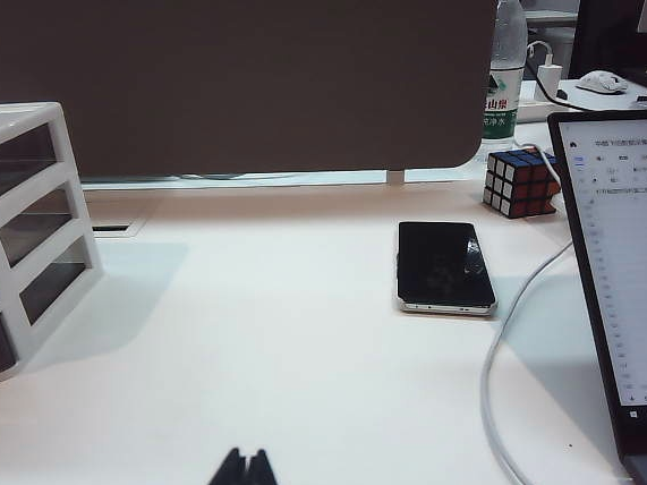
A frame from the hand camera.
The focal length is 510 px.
Suppose a cable pulls the laptop and the black phone toward the lens at the same speed. Does the black phone arrive first?
=> No
An arrow drawn on the photo from the black phone to the laptop points which way horizontally, left or right?
=> Right
To push the black phone off the farther of the photo's left and right edges, which side of it do I poke, left or right?
=> Right
Would a gripper entering from the left border of the photo reach the laptop sooner than one entering from the right border?
=> No
If the lens is focused on the laptop, should I tell the photographer to turn the focus farther or nearer to sharpen the black phone?
=> Farther
